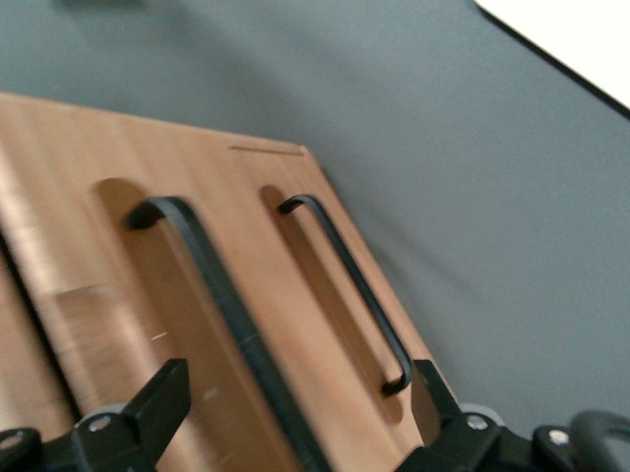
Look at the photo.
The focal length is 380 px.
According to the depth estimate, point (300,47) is 0.420 m from the camera.
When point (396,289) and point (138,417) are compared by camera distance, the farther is point (396,289).
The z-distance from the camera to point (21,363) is 0.128 m.
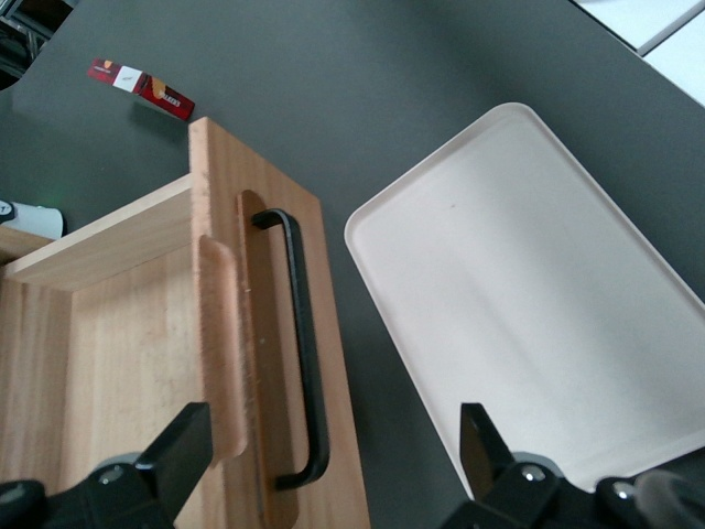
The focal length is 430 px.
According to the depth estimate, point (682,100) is 0.417 m from the camera.
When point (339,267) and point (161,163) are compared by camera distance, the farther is point (161,163).
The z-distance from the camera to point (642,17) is 0.467 m.
